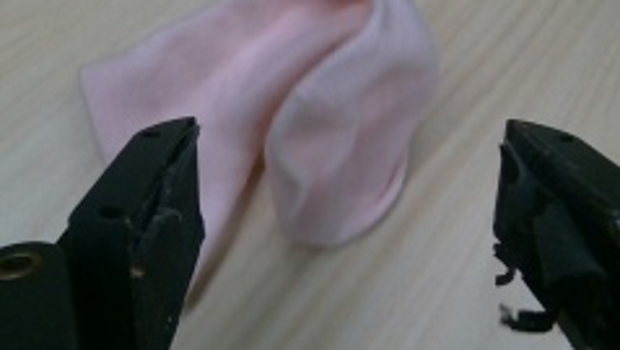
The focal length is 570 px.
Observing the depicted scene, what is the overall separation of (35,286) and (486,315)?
13.2 centimetres

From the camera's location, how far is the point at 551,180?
87mm

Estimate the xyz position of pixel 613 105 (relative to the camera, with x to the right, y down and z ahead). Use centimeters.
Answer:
(10.2, -2.4, 18.9)

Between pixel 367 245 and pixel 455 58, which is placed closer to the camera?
pixel 367 245

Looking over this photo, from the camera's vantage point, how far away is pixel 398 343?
0.161 meters

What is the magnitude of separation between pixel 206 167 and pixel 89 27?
2.44 inches

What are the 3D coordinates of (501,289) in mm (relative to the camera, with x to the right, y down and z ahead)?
(56, 33, 168)

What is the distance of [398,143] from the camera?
0.169 meters

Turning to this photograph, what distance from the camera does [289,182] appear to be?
15.5 cm

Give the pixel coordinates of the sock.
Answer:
[297, 105]

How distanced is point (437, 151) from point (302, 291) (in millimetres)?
60

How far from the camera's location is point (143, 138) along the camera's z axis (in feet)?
0.300

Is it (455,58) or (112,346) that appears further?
(455,58)

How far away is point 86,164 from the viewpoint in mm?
165

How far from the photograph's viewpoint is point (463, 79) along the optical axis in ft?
0.609

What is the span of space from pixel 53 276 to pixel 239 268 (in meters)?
0.096

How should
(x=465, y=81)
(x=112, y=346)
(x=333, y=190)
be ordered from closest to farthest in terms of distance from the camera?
1. (x=112, y=346)
2. (x=333, y=190)
3. (x=465, y=81)

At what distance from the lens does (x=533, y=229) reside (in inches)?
3.50
